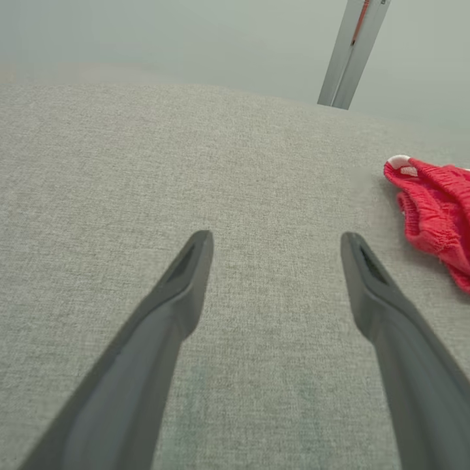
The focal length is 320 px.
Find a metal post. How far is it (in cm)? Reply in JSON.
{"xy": [351, 52], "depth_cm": 65.2}
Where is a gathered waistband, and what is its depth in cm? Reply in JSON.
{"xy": [469, 235], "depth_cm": 20.9}
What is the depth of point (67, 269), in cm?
16.8
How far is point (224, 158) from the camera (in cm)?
26.2
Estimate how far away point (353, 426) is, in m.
0.146
